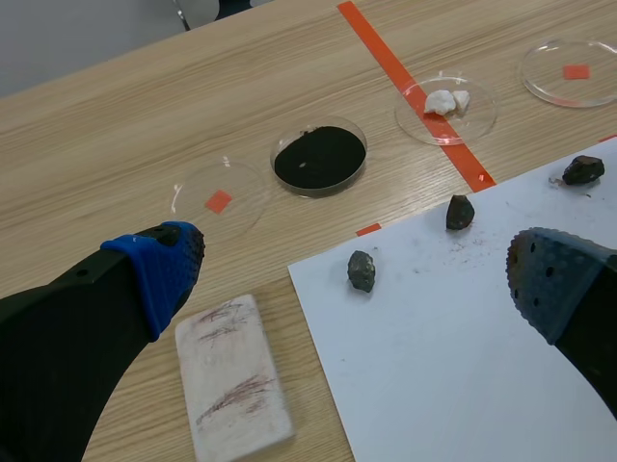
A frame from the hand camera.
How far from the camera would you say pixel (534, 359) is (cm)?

Roughly 23.7 cm.

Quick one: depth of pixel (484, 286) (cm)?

Roughly 26.5 cm.

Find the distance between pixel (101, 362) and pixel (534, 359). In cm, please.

Roughly 24.9 cm.

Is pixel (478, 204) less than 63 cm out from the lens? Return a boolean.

True

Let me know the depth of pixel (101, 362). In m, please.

Roughly 0.079 m.

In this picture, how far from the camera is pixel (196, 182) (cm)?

Roughly 35.7 cm.

